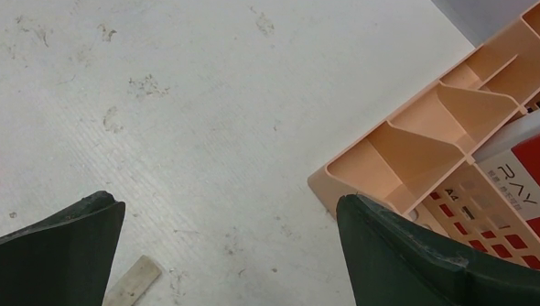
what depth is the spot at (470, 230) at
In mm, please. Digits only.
373
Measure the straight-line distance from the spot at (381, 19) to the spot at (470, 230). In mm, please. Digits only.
250
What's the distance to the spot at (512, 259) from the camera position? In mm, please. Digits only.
354
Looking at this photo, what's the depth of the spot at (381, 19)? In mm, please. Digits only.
470
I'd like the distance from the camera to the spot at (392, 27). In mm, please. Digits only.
472
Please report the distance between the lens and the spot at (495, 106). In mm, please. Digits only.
372
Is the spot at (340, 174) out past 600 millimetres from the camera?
no
